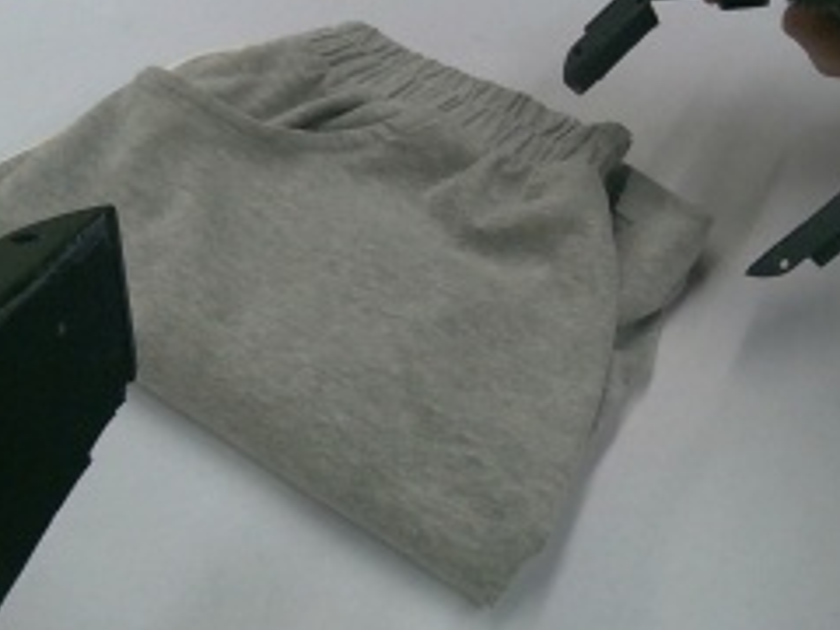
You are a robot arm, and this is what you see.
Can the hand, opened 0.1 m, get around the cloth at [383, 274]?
No

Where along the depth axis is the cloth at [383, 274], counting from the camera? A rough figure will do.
0.25 m

